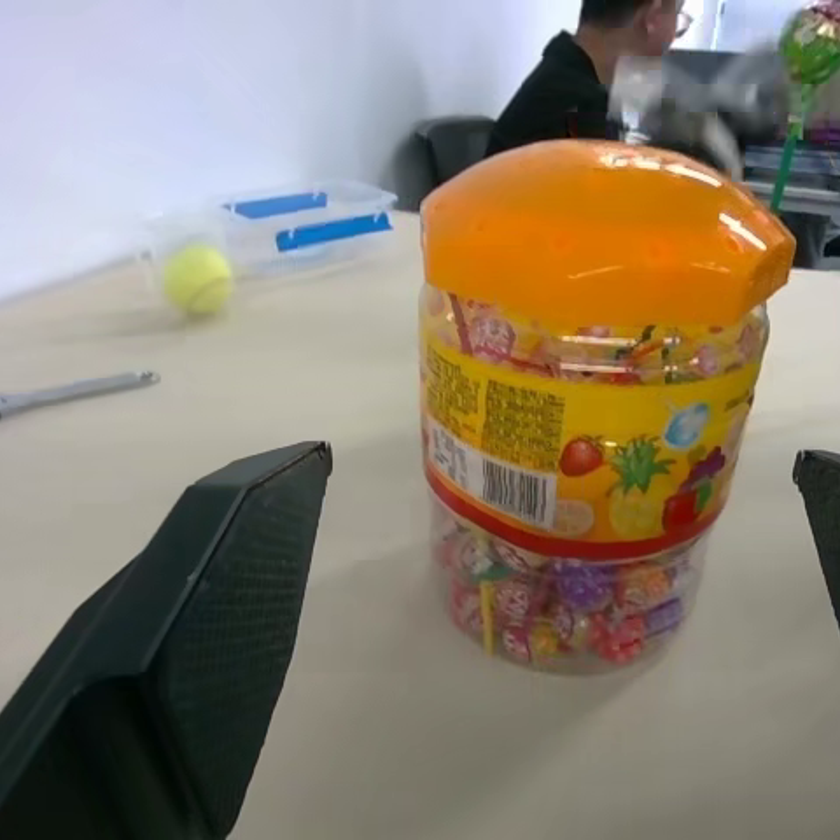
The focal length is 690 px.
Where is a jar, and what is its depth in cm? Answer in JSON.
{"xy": [601, 275], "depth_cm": 19.4}
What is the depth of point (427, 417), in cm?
25.0
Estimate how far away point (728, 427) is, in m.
0.227
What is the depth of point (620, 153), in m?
0.226
